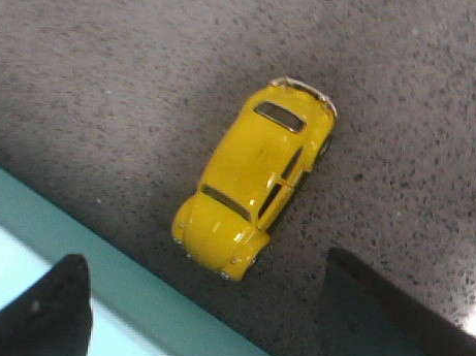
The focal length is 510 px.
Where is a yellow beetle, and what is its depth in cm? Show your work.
Position in the image: (277, 137)
Edges: (199, 263), (310, 86)
Apparent size = √((310 - 199)² + (263 - 86)²) = 209 px
Actual size ≈ 10.4 cm
Distance = focal length · actual size / apparent size = 510 · 10.4 / 209 = 25.4 cm
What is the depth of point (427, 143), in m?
0.25
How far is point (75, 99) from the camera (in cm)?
31.4
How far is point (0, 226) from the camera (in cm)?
18.5
